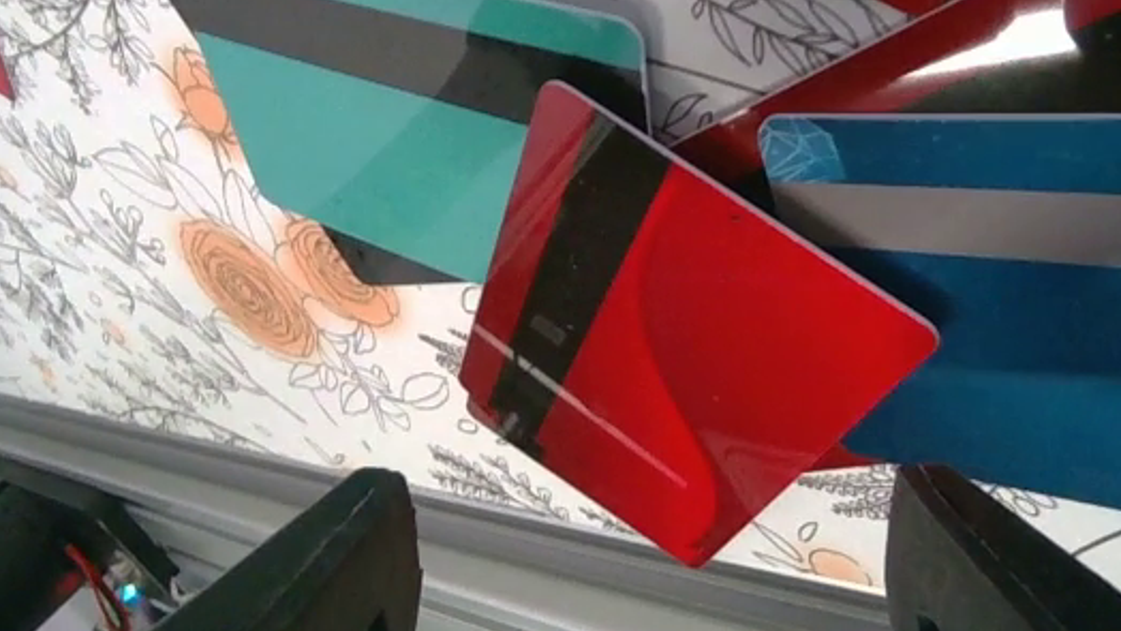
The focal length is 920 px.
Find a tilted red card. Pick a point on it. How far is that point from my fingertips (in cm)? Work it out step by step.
Where the fingertips would meet: at (664, 514), depth ≈ 9.5 cm
Tilted red card: at (677, 309), depth ≈ 12.3 cm
Ahead = object depth − fingertip depth = 12.3 − 9.5 = 2.8 cm
Right of the fingertips ≈ 0.2 cm
Down from the fingertips ≈ -1.8 cm
Straight-line distance = √(ahead² + right² + down²) = √(2.8² + 0.2² + (-1.8)²) = 3.3 cm
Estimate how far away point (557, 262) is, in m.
0.130
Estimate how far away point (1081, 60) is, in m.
0.081
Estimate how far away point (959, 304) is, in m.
0.103
